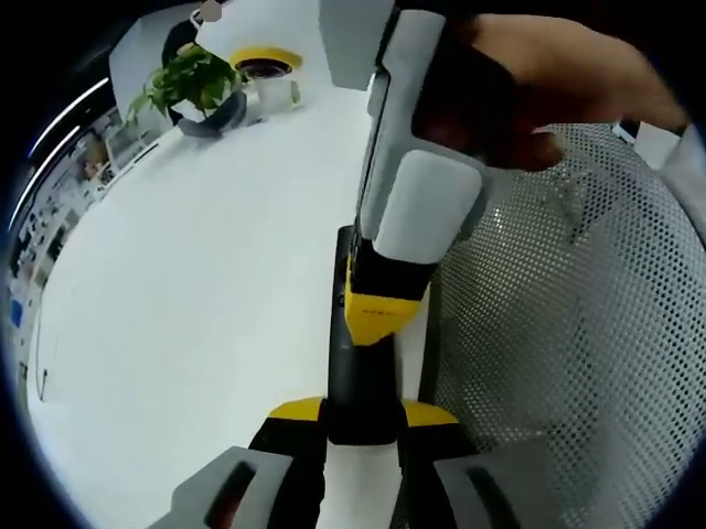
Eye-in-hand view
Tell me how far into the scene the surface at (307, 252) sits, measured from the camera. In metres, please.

0.183 m

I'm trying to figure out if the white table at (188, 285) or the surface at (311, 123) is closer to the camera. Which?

the white table at (188, 285)

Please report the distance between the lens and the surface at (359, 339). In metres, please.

0.109 m

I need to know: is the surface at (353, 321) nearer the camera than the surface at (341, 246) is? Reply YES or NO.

YES

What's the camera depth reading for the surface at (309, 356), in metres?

0.138 m

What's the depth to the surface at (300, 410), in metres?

0.088 m

